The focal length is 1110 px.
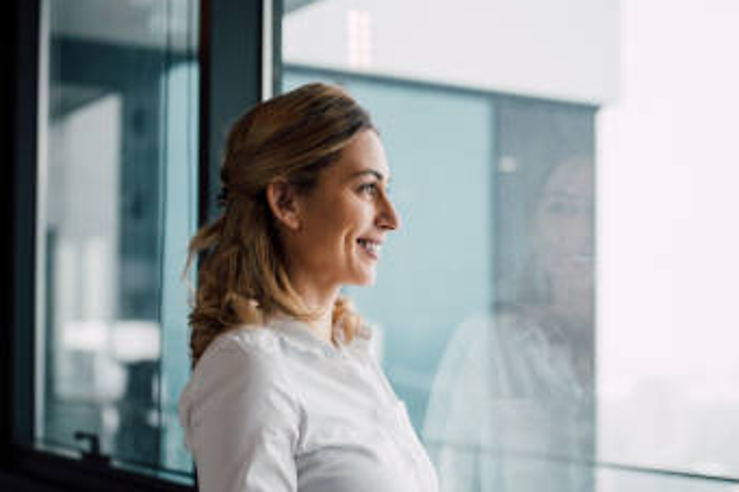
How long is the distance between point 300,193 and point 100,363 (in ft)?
5.32

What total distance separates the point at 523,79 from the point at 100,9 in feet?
3.99

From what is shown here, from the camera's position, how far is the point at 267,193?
51.0 inches

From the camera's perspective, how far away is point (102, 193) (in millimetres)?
2854

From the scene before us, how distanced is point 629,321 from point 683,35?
608 mm

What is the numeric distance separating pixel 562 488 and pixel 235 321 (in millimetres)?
768

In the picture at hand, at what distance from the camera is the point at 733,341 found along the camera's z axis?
211 centimetres

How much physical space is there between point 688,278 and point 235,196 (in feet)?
3.43

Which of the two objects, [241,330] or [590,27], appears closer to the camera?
[241,330]

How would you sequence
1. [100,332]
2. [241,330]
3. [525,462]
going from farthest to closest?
[100,332], [525,462], [241,330]

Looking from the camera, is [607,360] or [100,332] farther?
[100,332]

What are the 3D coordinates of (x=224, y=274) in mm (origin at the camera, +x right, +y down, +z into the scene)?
(-172, 34, 1312)

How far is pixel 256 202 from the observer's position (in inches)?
51.5

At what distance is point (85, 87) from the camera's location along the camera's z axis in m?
2.85

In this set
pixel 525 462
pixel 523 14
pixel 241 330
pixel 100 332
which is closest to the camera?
pixel 241 330

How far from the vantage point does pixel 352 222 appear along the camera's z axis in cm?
129

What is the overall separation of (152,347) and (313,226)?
1.31m

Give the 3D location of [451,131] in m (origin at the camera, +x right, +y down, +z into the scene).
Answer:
(0.16, -0.23, 2.23)

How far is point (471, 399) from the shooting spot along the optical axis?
78.0 inches

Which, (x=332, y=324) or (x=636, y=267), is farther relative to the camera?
(x=636, y=267)

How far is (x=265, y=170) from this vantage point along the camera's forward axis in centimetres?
128

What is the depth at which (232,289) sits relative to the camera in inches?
51.0

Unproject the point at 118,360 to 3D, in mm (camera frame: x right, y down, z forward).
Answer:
(-613, 280, 2688)
